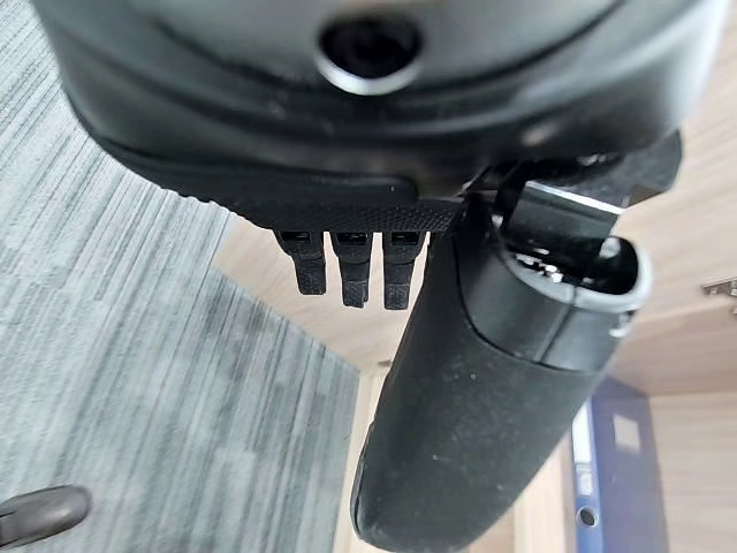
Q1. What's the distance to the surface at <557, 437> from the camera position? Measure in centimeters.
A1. 6.4 cm

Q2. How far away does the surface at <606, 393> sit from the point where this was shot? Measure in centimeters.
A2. 54.0 cm

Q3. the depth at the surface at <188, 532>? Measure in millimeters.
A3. 571 mm

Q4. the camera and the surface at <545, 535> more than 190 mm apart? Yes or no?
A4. Yes

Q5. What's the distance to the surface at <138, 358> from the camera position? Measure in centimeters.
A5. 59.2 cm

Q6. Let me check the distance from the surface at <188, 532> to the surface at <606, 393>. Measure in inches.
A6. 27.7 in

